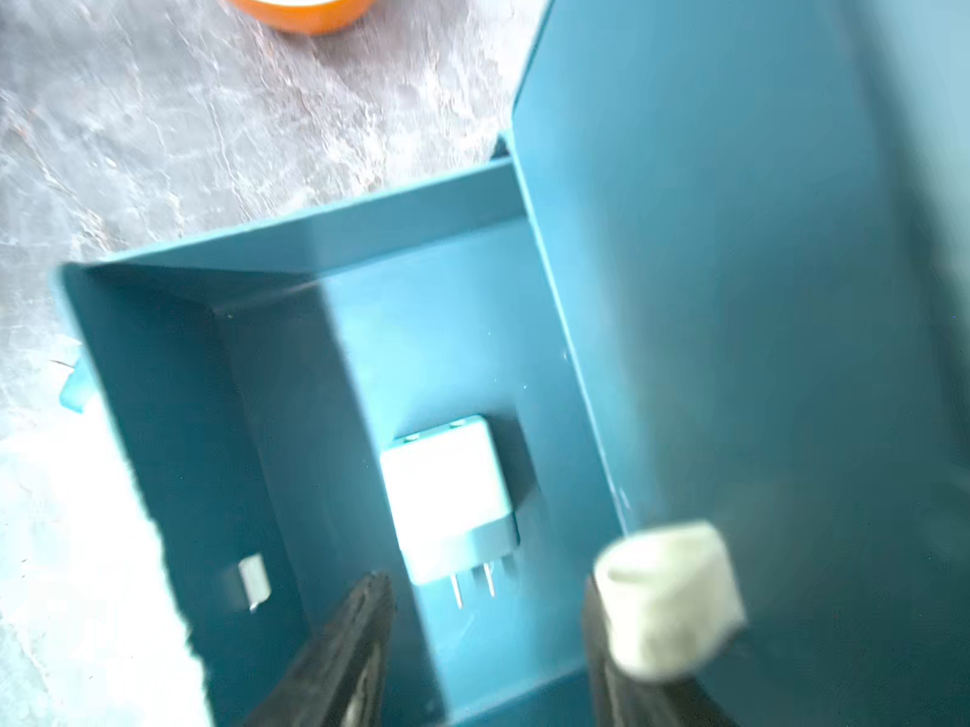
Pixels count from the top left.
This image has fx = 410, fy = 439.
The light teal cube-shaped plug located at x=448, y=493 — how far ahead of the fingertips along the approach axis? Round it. The forward distance from the fingertips along the gripper's pointing direction to the light teal cube-shaped plug located at x=448, y=493 is 5 centimetres.
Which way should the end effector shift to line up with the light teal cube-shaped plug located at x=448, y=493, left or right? The side of the gripper that the light teal cube-shaped plug located at x=448, y=493 is on is the left.
